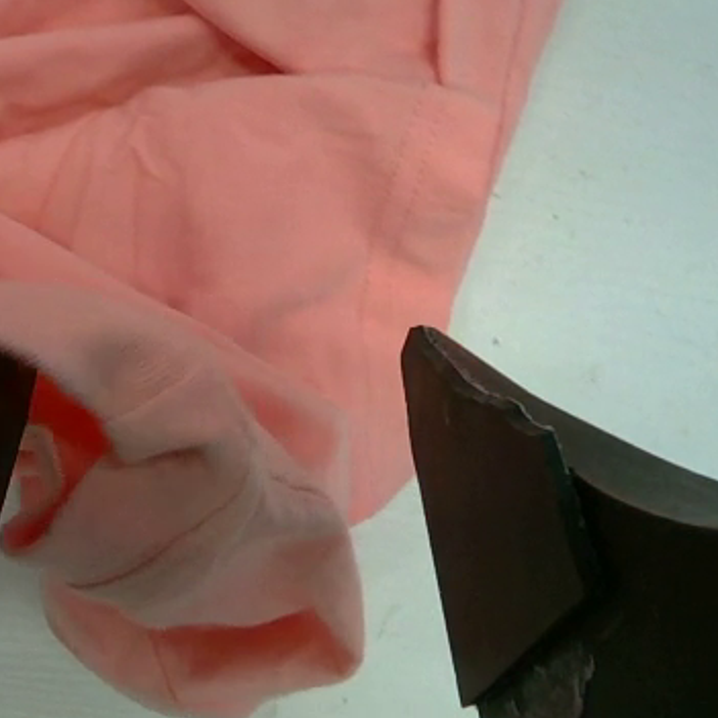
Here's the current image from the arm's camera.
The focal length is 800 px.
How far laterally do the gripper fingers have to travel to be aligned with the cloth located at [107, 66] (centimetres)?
Seen from the wrist camera, the cloth located at [107, 66] is offset from the fingertips by 3.2 cm to the left.
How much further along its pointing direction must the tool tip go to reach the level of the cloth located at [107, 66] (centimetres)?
The along-axis distance from the fingertips to the cloth located at [107, 66] works out to 9.0 cm.
